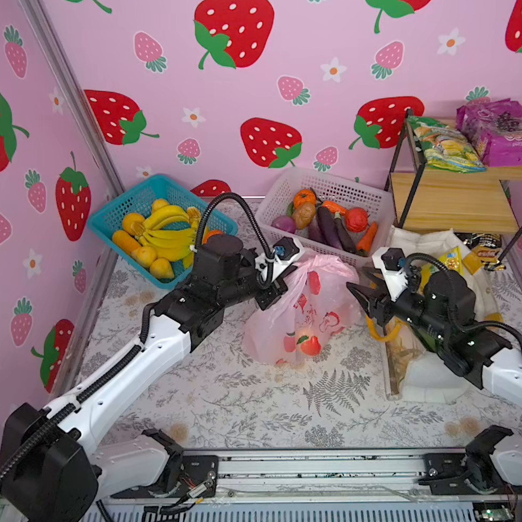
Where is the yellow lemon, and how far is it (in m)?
(159, 267), 1.031 m
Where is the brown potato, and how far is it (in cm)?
(304, 213), 111.5 cm
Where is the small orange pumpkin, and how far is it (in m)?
(304, 196), 1.177 m
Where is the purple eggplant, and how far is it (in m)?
(328, 231), 1.113 m
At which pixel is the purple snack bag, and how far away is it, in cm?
(504, 132), 80.1 cm
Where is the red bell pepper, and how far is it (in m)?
(357, 219), 1.092 m
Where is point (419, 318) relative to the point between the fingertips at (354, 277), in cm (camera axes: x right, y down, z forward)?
9.5, 6.1, -10.1
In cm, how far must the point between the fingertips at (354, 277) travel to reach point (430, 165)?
27.3
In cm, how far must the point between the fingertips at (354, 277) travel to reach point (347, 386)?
27.5
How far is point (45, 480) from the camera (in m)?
0.397
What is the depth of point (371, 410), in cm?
83.5
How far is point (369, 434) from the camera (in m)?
0.808
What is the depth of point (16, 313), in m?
0.785
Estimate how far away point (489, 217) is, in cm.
96.8
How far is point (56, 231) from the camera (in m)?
0.942
